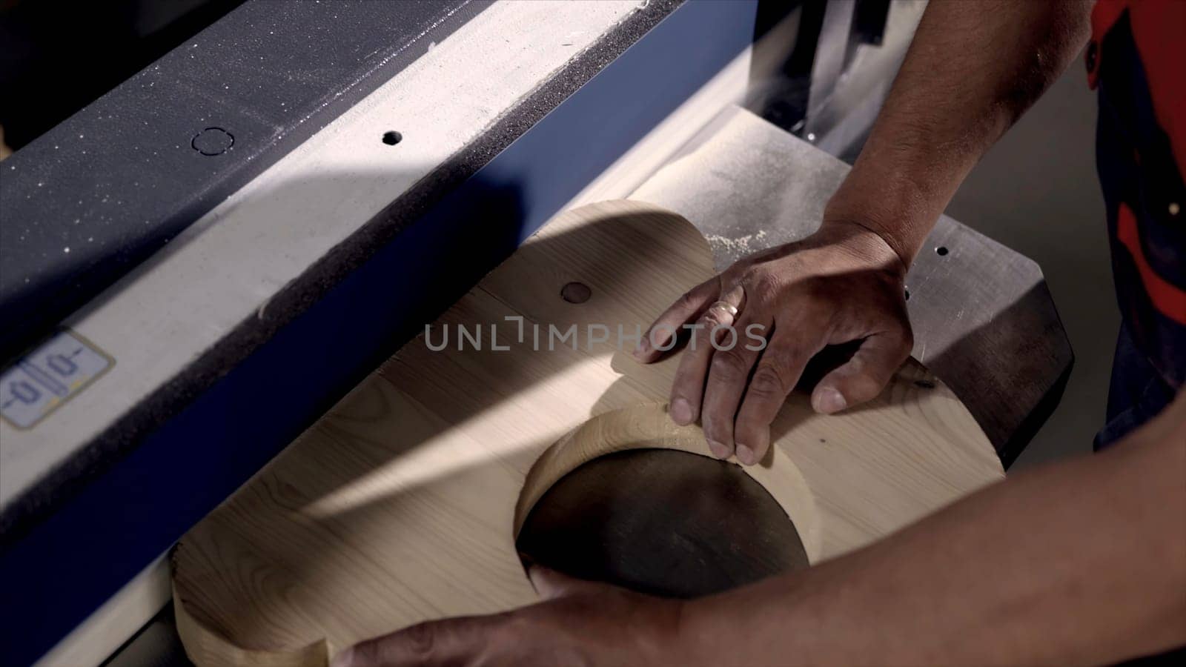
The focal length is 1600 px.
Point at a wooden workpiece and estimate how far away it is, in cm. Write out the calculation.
Position in the image: (511, 438)
Edges: (173, 556), (921, 367)
Span in the image = sqrt((921 - 173)**2 + (556 - 367)**2) = 772 px
Actual span ~ 46.0 cm
Depth = focal length * actual span / span in the image = 1600 * 46.0 / 772 = 95.3 cm
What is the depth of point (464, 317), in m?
1.025
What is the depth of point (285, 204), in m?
0.927
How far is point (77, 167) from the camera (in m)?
0.898
